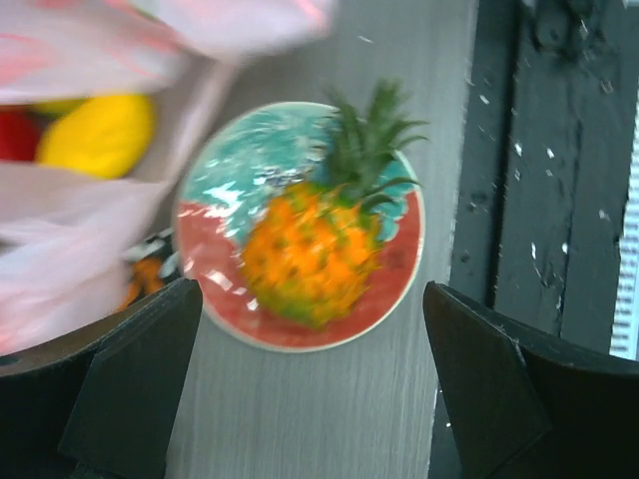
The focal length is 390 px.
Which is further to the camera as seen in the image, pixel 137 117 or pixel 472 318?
pixel 137 117

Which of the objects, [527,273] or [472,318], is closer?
[472,318]

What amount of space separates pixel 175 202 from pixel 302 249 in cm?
17.6

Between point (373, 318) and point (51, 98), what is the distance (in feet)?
1.122

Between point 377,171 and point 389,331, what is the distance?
0.504 feet

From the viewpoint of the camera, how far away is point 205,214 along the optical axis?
354 millimetres

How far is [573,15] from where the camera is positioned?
344 mm

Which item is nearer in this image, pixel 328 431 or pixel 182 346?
pixel 182 346

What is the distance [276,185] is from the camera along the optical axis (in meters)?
0.359

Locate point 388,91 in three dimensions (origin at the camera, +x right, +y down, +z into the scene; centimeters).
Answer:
(5.0, -11.1, 28.8)

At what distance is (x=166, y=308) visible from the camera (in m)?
0.115

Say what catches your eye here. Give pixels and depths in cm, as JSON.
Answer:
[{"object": "yellow fruit", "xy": [99, 136], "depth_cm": 33.9}, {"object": "red fruit", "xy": [14, 136], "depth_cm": 33.8}]

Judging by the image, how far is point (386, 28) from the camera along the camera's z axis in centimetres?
36.0

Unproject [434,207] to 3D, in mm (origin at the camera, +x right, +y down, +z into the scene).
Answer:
(104, -32, 358)

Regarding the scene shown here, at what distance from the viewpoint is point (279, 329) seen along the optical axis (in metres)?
0.345

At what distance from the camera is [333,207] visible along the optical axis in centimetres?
26.5

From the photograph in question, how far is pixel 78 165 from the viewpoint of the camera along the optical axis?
0.333 meters

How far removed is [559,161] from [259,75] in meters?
0.286
